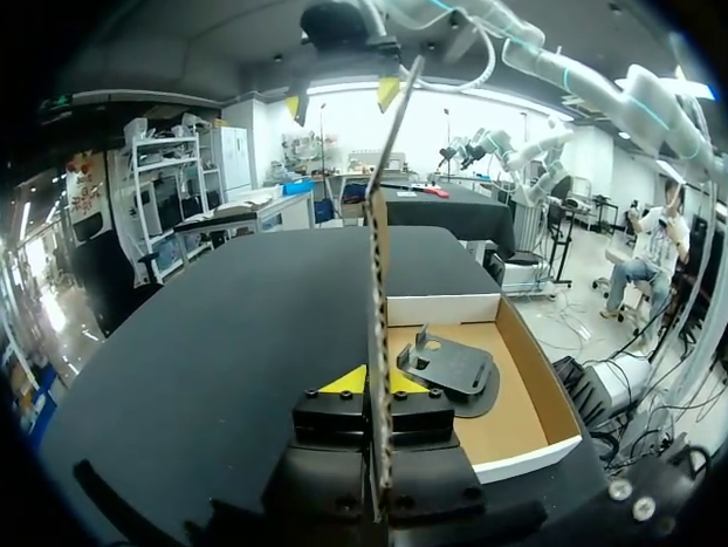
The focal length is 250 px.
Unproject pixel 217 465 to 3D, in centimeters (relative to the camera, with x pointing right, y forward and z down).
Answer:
(-12.4, 12.9, 15.6)

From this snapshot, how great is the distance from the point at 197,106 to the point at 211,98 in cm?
28.5

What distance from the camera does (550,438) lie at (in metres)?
0.114

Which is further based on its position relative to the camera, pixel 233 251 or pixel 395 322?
pixel 233 251

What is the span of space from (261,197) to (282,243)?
104.4cm

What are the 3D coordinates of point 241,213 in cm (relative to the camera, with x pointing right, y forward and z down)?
(-70.2, 126.5, -34.6)

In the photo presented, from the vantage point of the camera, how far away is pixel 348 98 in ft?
12.219

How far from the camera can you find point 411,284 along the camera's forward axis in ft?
1.290

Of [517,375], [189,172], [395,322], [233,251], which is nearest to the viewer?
[517,375]

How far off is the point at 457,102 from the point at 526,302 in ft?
12.715

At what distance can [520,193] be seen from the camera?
62.40 inches

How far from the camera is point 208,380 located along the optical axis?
0.218 metres

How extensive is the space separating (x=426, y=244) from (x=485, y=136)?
1036 millimetres

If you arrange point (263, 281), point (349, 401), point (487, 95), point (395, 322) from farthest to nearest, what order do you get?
point (487, 95) > point (263, 281) > point (395, 322) > point (349, 401)

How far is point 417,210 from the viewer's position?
3.612ft

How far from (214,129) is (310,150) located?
1.956 m

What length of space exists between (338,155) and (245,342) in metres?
4.574

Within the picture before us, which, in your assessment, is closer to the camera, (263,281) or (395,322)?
(395,322)

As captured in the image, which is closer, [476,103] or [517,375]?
[517,375]

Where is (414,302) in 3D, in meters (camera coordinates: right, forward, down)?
(0.057, 0.270, 0.033)

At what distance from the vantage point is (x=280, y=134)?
161.49 inches

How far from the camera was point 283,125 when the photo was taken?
13.229 ft

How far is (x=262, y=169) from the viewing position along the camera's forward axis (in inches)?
158.39
